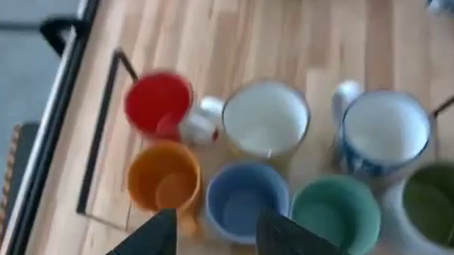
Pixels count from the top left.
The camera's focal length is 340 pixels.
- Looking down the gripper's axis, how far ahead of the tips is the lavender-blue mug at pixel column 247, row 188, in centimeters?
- 30.3 centimeters.
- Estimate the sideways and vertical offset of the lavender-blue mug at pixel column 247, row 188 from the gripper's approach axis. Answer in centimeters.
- 6.1 centimeters to the right; 12.2 centimeters down.
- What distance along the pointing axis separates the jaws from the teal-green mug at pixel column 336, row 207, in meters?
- 0.281 meters.
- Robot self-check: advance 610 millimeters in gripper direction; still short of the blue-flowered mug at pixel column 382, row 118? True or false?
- False.
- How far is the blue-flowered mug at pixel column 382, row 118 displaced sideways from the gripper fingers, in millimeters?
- 190 millimeters to the right.
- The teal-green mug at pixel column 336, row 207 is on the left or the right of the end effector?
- Right.
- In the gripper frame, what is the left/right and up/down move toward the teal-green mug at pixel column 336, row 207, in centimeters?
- 17.0 centimeters to the right; 13.7 centimeters down.
